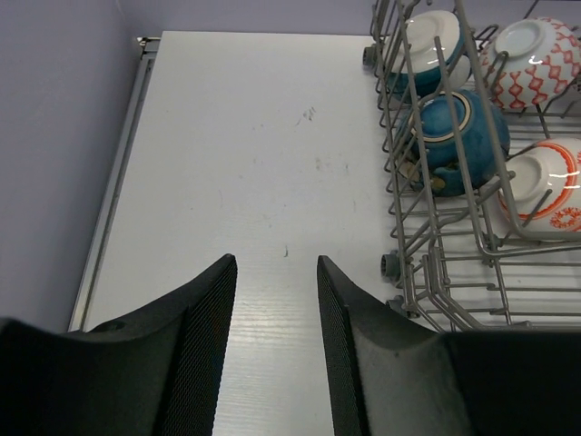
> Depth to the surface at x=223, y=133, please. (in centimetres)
approximately 51 centimetres
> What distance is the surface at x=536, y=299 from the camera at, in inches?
approximately 16 inches
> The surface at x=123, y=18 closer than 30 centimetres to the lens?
no
